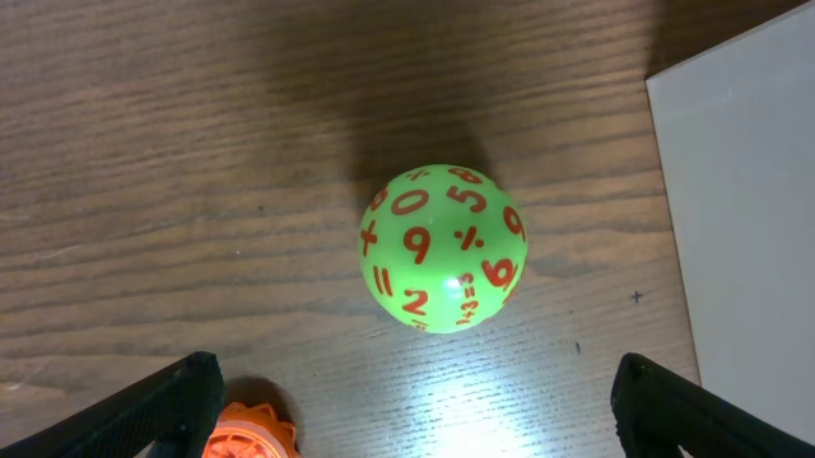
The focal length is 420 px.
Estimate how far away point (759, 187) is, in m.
0.145
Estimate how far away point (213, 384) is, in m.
0.095
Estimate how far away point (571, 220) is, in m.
0.200
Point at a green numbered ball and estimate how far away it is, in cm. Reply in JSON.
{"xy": [442, 234], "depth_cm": 13.5}
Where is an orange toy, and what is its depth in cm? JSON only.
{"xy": [250, 437], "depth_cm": 18.3}
